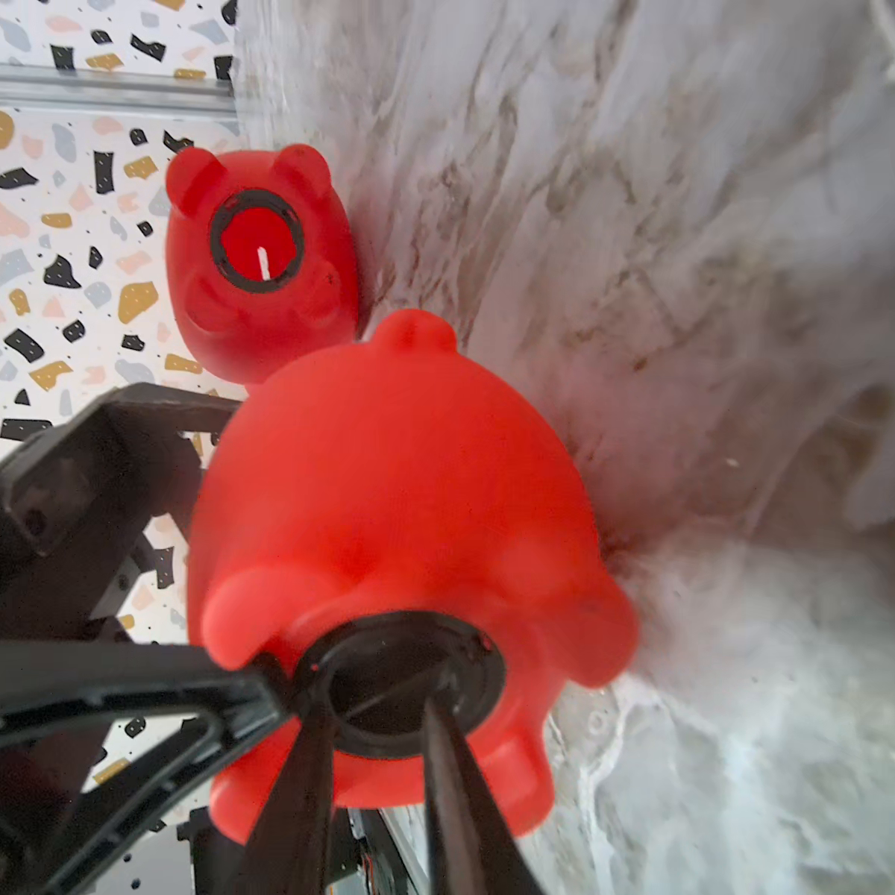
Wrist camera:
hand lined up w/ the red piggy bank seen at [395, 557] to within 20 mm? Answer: no
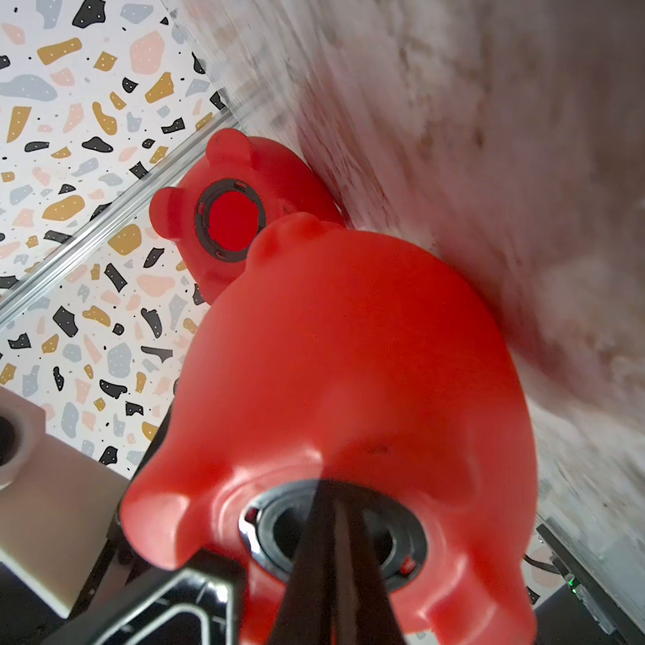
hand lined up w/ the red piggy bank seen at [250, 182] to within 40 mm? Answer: no
